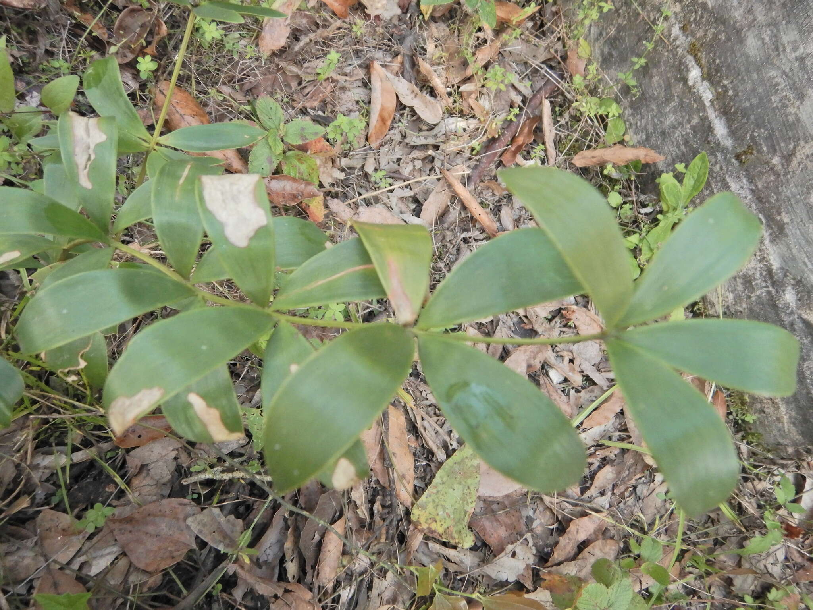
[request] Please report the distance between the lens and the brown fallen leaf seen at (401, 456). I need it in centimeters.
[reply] 44.2 cm
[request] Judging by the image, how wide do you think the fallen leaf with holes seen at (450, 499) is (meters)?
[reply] 0.041 m
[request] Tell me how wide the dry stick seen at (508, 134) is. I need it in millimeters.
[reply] 11 mm
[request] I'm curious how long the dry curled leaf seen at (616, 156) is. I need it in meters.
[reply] 0.088 m
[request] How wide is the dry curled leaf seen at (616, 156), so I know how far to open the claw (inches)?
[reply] 0.8 in
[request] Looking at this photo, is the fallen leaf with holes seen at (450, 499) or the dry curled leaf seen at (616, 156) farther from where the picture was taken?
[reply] the dry curled leaf
